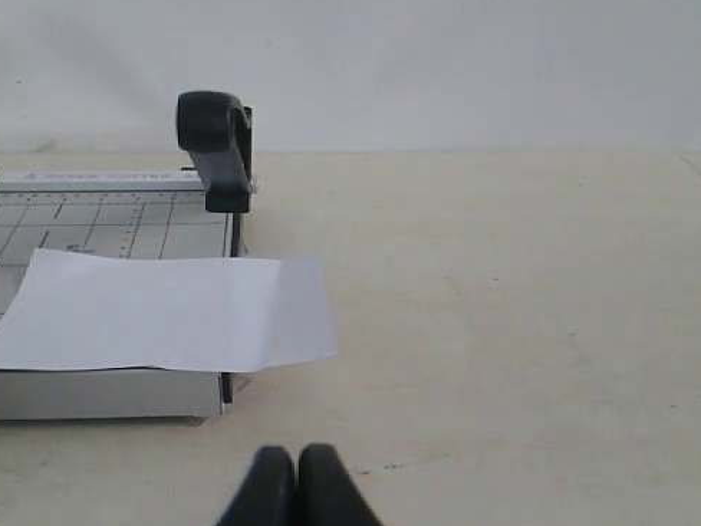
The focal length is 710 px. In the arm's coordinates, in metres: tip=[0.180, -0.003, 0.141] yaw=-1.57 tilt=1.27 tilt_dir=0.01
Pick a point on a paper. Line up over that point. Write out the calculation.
Paper: pixel (84, 311)
Spot straight below the gripper: below the image
Gap right in the image ≈ -0.119 m
Gap up in the image ≈ 0.241 m
Image right, in the arm's axes = (cos(yaw), sin(yaw)) = (cos(-1.57), sin(-1.57)) = (0.001, -1.000)
Image up, in the arm's axes = (-sin(yaw), cos(yaw)) = (1.000, 0.001)
Move = gap right * image right + gap up * image up = -0.119 * (0.001, -1.000) + 0.241 * (1.000, 0.001) = (0.241, 0.119) m
Goal = tip + move = (0.180, -0.003) + (0.241, 0.119) = (0.421, 0.116) m
Distance to move = sqrt(0.241^2 + 0.119^2) = 0.269 m
Lined up already (within 0.02 m)? 0.269 >= 0.02, so no
